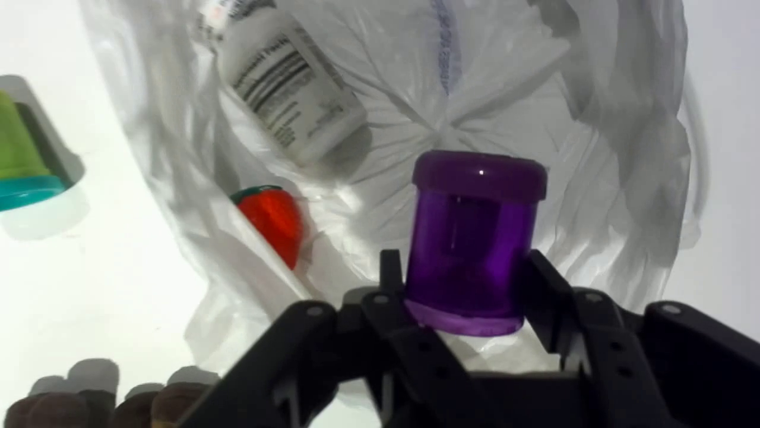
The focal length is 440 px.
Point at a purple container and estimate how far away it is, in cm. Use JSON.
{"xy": [471, 238], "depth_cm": 14.0}
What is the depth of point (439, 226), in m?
0.143
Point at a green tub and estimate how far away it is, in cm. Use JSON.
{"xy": [20, 142], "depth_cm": 21.1}
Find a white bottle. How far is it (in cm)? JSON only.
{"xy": [293, 96], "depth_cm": 19.7}
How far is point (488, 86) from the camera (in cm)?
23.9
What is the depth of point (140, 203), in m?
0.249
